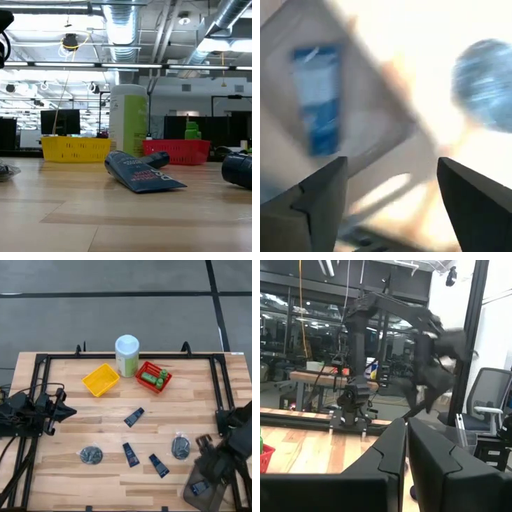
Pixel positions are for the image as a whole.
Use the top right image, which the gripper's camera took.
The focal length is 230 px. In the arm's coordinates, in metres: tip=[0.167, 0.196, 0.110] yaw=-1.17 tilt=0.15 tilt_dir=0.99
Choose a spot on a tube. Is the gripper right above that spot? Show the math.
Tube: pixel (317, 98)
Where the gripper would land: (392, 118)
Offset right in the image ≈ -0.071 m
Offset up in the image ≈ 0.022 m
Image right, in the arm's axes = (cos(yaw), sin(yaw)) = (cos(-1.17), sin(-1.17)) = (0.390, -0.921)
Image up, in the arm's axes = (-sin(yaw), cos(yaw)) = (0.921, 0.390)
Move = offset right × image right + offset up × image up = -0.071 × (0.390, -0.921) + 0.022 × (0.921, 0.390) = (-0.007, 0.074) m
New position = tip + move = (0.167, 0.196) + (-0.007, 0.074) = (0.160, 0.270) m
Distance to move = √((-0.007)² + 0.074²) = 0.074 m
Lined up (within 0.02 m)? 0.074 ≥ 0.02, so no
